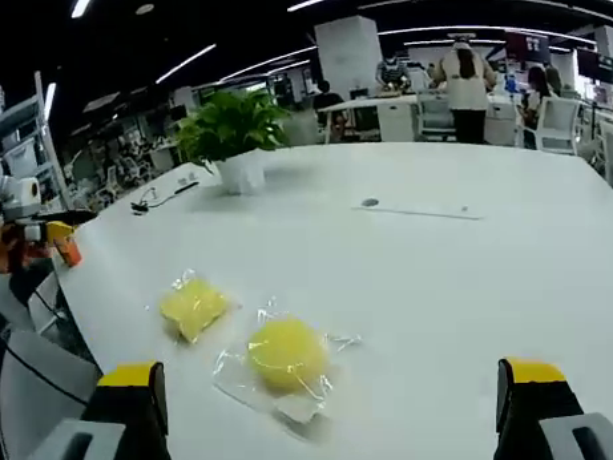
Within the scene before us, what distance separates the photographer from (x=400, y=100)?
2.900 metres

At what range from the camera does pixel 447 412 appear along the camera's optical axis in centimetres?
20.1

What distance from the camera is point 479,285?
1.086ft

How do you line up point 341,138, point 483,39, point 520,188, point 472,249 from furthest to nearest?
point 483,39 → point 341,138 → point 520,188 → point 472,249

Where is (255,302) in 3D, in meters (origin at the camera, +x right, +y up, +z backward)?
(-0.079, -0.110, -0.416)

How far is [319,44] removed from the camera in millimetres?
4995

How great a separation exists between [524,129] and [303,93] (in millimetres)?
4795

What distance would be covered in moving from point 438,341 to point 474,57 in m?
2.626

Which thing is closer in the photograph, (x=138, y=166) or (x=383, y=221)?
(x=383, y=221)

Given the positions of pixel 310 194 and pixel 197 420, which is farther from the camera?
pixel 310 194

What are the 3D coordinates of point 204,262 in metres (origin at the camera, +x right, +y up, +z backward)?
(-0.216, -0.066, -0.559)

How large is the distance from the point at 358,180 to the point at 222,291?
0.493 meters

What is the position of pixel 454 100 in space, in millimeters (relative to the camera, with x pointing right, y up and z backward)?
(1337, 1232, -2140)

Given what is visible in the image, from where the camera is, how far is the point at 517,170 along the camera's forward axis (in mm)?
627

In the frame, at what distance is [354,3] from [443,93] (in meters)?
3.233

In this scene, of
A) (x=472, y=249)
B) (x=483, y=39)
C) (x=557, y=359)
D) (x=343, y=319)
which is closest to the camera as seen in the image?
(x=557, y=359)

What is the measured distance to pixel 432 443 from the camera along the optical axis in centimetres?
17.9

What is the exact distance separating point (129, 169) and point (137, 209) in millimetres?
5331

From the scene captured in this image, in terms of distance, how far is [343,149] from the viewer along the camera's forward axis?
112.7 cm

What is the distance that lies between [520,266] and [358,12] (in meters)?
6.134

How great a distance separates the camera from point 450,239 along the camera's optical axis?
438 millimetres

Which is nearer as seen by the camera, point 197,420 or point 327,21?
point 197,420

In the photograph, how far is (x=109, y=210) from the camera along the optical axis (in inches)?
53.20
